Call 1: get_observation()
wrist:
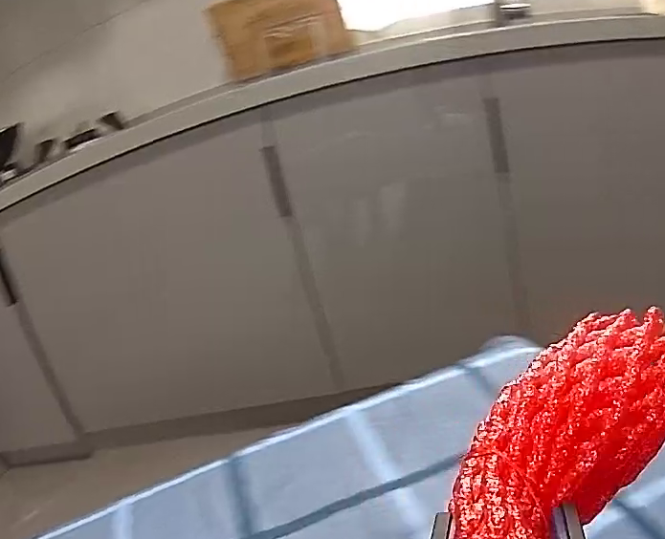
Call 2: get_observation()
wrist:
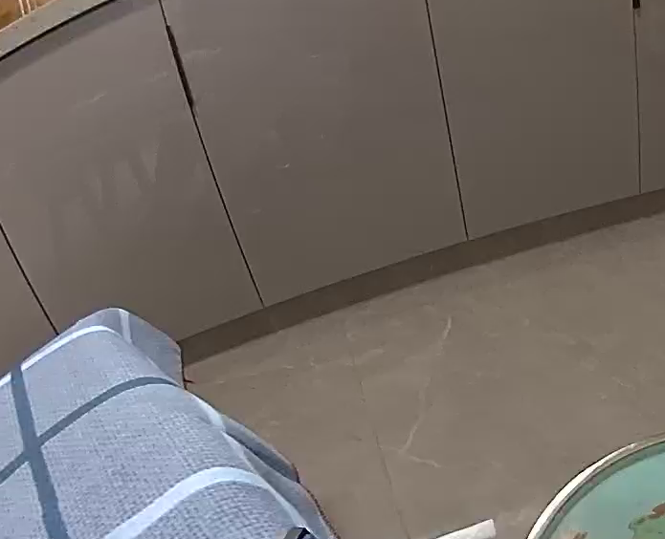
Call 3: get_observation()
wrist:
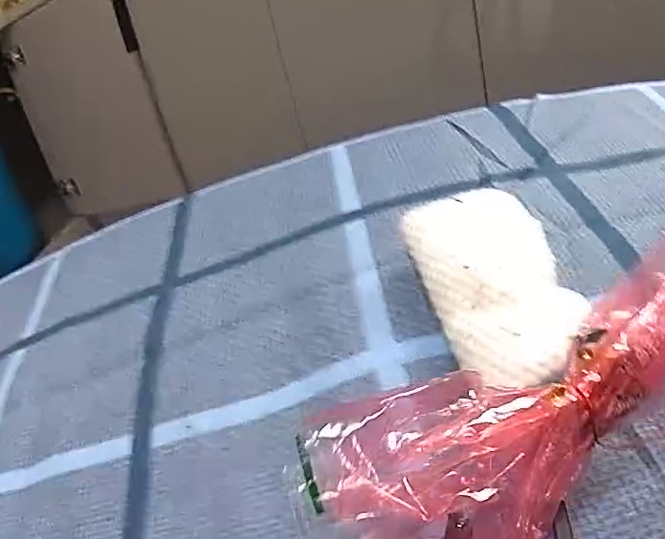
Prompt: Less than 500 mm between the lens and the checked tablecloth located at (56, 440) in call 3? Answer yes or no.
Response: Yes

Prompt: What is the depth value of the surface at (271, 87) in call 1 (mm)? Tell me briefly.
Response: 1107 mm from the camera.

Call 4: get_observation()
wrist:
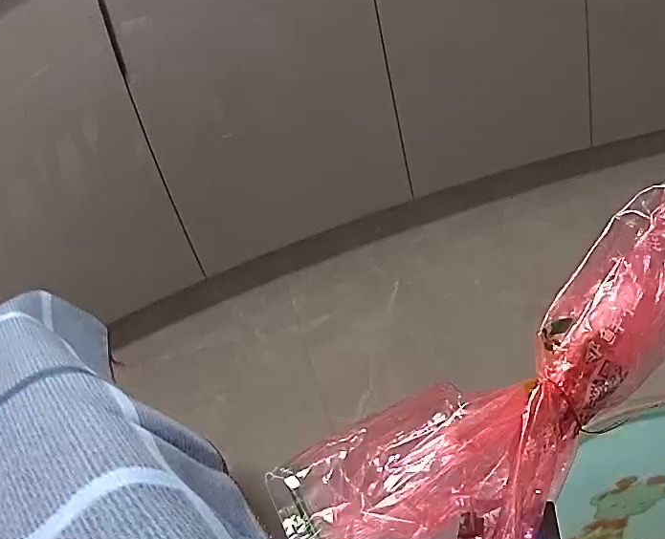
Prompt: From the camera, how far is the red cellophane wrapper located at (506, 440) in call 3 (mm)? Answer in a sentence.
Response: Its depth is about 110 mm.

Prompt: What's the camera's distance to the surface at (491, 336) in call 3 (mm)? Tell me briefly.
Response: Around 177 mm.

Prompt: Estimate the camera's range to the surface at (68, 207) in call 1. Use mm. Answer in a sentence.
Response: That's 1294 mm.

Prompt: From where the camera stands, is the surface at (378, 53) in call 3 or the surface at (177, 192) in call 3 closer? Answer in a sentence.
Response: It looks like the surface at (378, 53) in call 3 is nearer.

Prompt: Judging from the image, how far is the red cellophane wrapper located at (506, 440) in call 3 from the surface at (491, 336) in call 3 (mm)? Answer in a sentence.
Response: The distance is about 70 mm.

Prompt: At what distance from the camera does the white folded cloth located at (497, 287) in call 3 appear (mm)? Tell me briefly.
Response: Maybe 191 mm.

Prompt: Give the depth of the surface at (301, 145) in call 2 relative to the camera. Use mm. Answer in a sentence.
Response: The surface at (301, 145) in call 2 sits about 1036 mm away.

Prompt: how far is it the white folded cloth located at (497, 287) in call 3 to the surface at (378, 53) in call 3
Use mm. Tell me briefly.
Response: Roughly 1081 mm.

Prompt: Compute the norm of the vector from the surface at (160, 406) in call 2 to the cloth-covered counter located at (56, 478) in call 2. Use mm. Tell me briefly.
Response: Just about 67 mm.

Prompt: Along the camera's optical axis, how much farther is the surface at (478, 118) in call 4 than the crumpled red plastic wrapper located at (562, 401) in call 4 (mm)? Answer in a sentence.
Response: It's 966 mm farther away.

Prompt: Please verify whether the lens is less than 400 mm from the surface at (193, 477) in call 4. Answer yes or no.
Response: Yes

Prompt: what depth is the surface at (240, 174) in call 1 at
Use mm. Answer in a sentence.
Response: It's roughly 1191 mm from the lens.

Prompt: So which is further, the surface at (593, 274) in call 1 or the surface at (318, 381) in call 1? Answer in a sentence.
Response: The surface at (318, 381) in call 1 is further.

